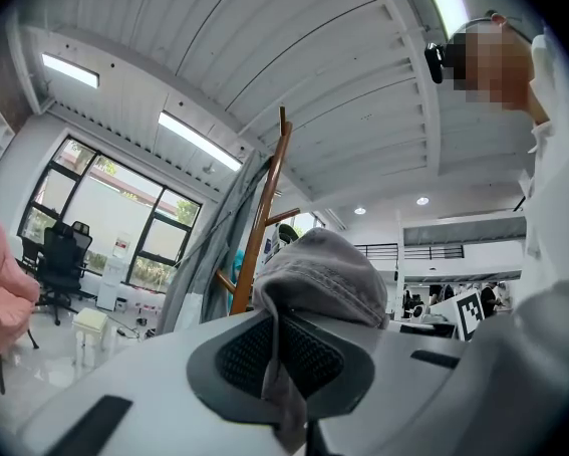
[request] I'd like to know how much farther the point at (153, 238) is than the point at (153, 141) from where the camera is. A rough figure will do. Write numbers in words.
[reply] Two feet
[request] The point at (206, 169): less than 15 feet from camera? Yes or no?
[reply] Yes
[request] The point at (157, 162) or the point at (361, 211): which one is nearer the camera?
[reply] The point at (157, 162)
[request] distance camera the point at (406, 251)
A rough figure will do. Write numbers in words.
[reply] Nineteen feet
